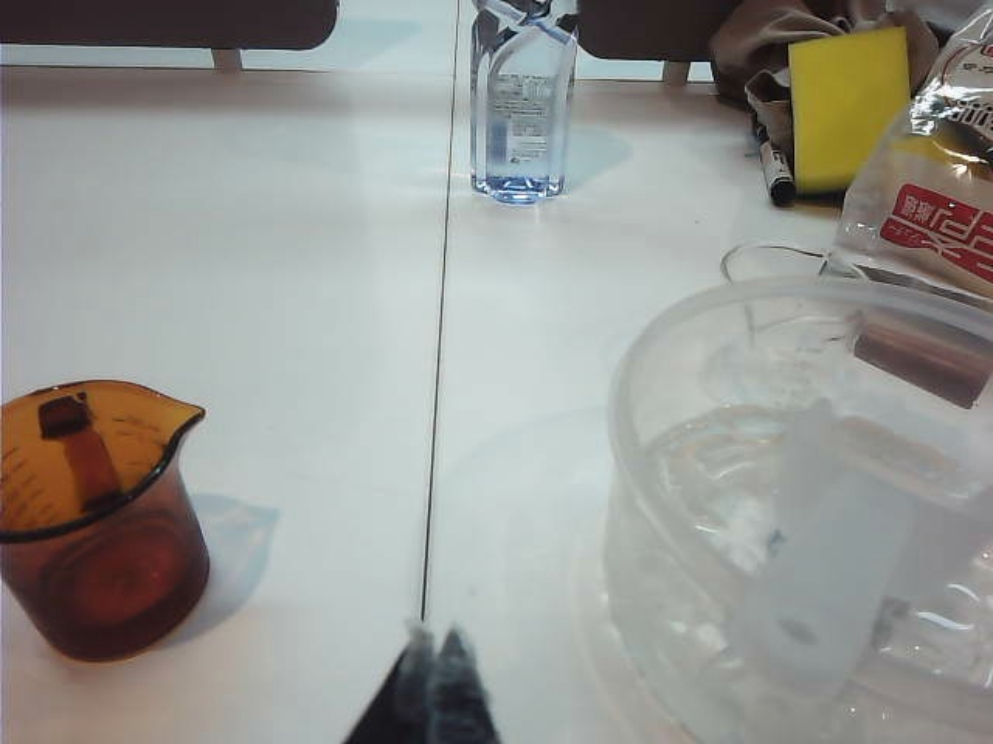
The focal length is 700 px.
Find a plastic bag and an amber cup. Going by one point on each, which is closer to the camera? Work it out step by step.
Plastic bag: pixel (947, 169), depth ~ 33.3 cm
Amber cup: pixel (95, 520), depth ~ 16.9 cm
Depths: 16.9 < 33.3
Answer: amber cup
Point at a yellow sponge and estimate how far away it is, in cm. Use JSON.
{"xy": [847, 101], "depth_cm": 44.7}
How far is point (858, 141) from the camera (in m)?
0.443
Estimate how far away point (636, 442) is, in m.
0.179
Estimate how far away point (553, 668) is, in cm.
20.9
